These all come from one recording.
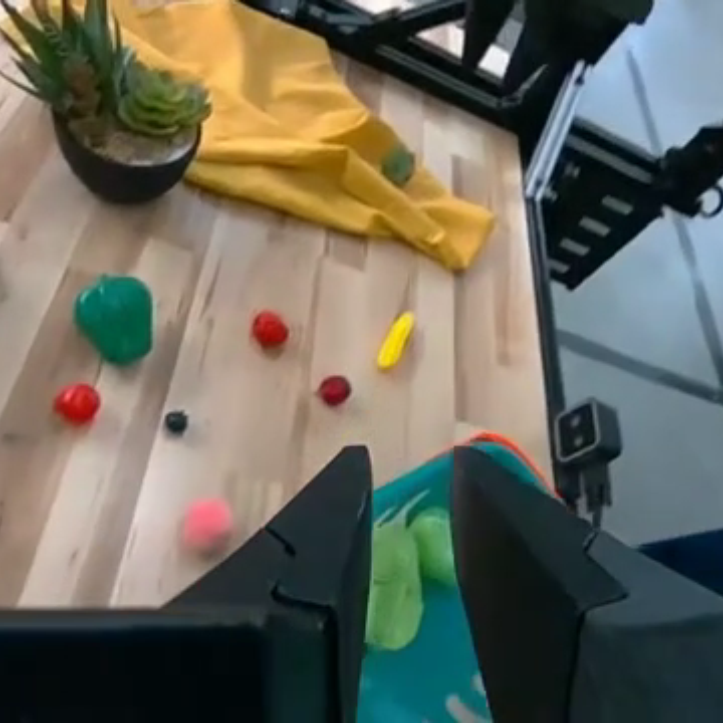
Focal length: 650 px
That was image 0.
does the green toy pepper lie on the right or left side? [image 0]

left

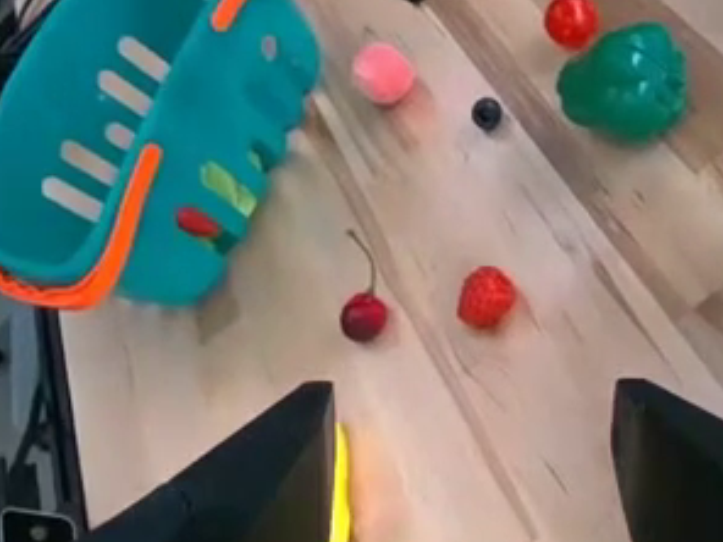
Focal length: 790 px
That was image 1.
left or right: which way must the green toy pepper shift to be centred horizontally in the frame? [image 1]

left

